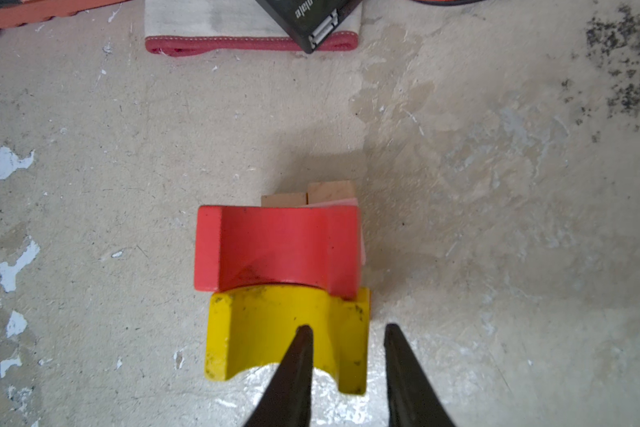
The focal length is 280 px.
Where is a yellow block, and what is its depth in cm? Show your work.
Position in the image: (255, 316)
Opposite edges: (208, 332), (367, 341)
Size in pixels = √((367 - 208)² + (341 - 332)²) = 159 px
Actual size ≈ 5.7 cm
Depth = focal length × actual size / size in pixels = 280 × 5.7 / 159 = 10.0 cm
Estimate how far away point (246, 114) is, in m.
0.168
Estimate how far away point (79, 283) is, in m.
0.170
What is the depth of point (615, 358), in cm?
13.6
